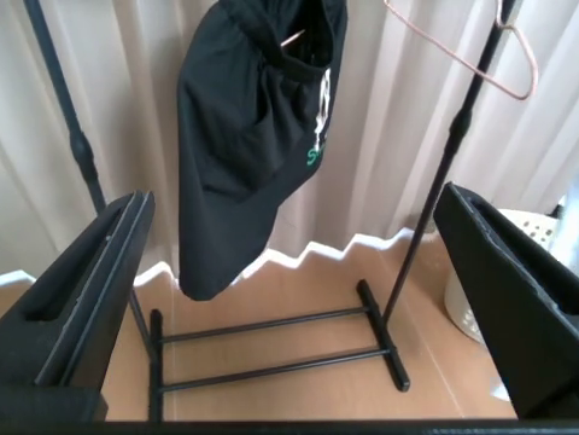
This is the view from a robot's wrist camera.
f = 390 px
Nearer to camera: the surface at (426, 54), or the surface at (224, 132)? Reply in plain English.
Comparing the surface at (426, 54) with the surface at (224, 132), the nearer to the camera is the surface at (224, 132).
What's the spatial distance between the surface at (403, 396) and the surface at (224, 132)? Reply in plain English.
As the crow flies, the surface at (403, 396) to the surface at (224, 132) is 109.2 centimeters.
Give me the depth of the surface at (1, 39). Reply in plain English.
Relative to the camera, the surface at (1, 39) sits at a depth of 87.2 centimeters.
